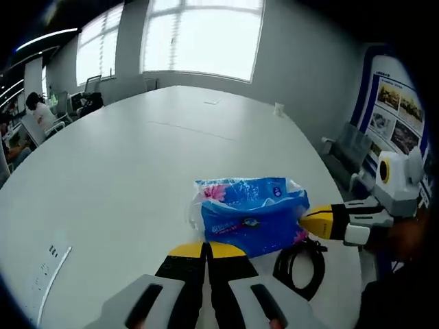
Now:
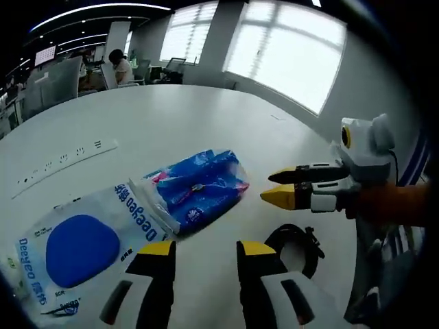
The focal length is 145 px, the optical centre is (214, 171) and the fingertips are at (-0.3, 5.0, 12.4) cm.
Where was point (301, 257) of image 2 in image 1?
[309, 267]
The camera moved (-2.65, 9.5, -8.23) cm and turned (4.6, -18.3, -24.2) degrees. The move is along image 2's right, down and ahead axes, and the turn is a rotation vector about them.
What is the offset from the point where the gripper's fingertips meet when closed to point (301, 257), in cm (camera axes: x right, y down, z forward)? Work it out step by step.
Same point in image 1: (309, 267)
Lens distortion: too large to triangulate
Depth by eye ≈ 15.6 cm
Right of the camera ≈ 12.7 cm
Down from the camera ≈ 12.5 cm
Offset = (right, down, depth) - fingertips = (12.7, 12.5, 15.6) - (-0.3, 5.0, 12.4) = (13.0, 7.5, 3.2) cm
Between the fingers? no
